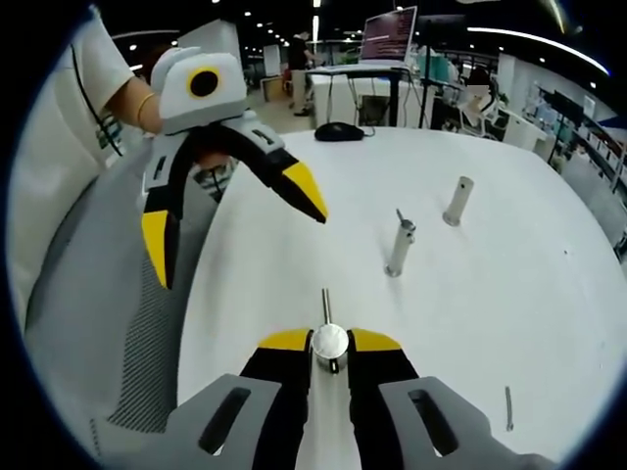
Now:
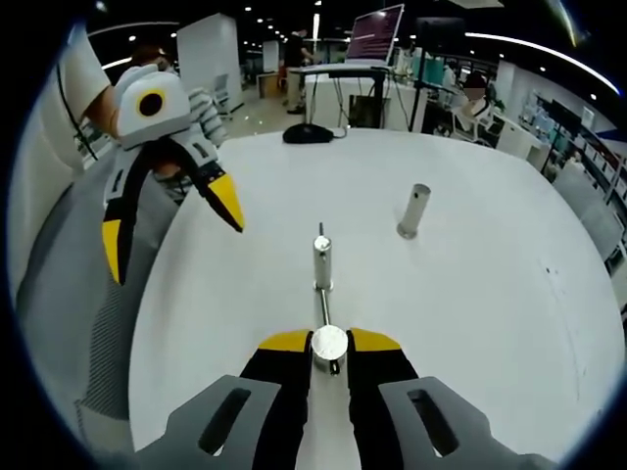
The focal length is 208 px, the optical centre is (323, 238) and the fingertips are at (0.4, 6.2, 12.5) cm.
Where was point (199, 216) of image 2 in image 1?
[239, 213]
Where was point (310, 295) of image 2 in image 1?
[380, 281]
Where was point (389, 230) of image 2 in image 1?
[436, 219]
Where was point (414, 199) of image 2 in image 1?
[461, 190]
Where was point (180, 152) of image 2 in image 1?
[236, 139]
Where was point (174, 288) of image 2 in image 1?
[219, 289]
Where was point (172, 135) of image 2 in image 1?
[224, 121]
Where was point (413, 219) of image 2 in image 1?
[458, 209]
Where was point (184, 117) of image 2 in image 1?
[240, 102]
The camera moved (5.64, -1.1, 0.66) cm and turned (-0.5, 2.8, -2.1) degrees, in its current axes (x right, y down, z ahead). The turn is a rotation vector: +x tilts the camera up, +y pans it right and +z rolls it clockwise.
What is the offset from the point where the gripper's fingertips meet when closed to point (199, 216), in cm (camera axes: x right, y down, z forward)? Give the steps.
In image 1: (239, 213)
Lens distortion: too large to triangulate
Depth by eye ≈ 25.6 cm
Right of the camera ≈ -17.7 cm
Down from the camera ≈ -3.1 cm
From the fingertips = (right, down, depth) − fingertips = (-17.7, -3.1, 25.6) − (0.4, 6.2, 12.5) = (-18.1, -9.3, 13.1) cm
Between the fingers? no
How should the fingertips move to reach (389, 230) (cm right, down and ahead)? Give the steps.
In image 1: (436, 219)
Lens distortion: too large to triangulate
Depth by eye ≈ 23.9 cm
Right of the camera ≈ 7.8 cm
Down from the camera ≈ -1.0 cm
From the fingertips = (right, down, depth) − fingertips = (7.8, -1.0, 23.9) − (0.4, 6.2, 12.5) = (7.4, -7.2, 11.4) cm
Between the fingers? no
